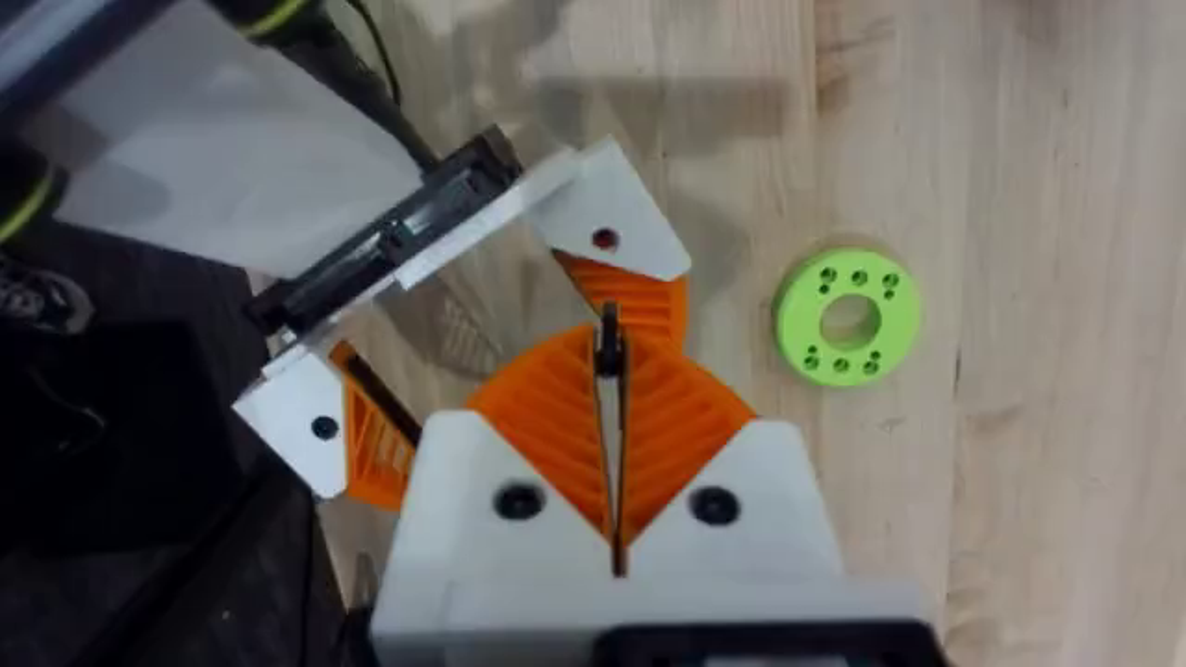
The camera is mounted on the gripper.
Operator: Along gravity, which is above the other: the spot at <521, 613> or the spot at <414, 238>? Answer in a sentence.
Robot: The spot at <521, 613> is higher.
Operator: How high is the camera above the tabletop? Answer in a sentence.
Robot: The camera is at 41.4 centimeters.
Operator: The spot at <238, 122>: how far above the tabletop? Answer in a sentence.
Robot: Its height is 25.4 centimeters.
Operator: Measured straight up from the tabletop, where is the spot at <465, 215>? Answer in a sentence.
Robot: Its height is 19.4 centimeters.
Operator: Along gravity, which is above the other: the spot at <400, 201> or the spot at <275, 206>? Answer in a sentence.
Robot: It's the spot at <275, 206>.
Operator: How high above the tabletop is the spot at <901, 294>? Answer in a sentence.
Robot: It's 2.1 centimeters up.
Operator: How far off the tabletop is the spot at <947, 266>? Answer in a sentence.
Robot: Its height is 0.0 centimeters.
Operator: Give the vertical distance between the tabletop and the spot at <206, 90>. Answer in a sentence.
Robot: It's 26.4 centimeters up.
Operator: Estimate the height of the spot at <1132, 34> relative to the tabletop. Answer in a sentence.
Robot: Its height is 0.0 centimeters.
